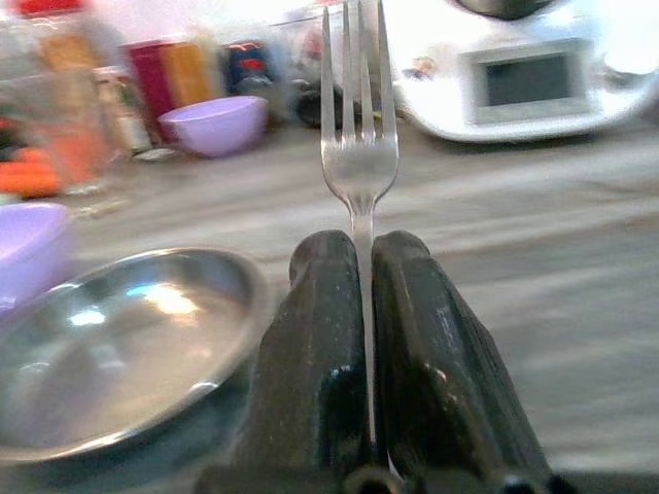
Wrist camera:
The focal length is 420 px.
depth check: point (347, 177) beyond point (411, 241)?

Yes.

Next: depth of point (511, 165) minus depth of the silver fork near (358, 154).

10.6 inches.

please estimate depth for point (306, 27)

24.4 inches.

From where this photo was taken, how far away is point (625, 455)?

5.6 inches.

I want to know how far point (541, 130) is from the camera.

15.9 inches.

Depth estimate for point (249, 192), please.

17.1 inches.

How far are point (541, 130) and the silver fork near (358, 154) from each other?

13.9 inches.

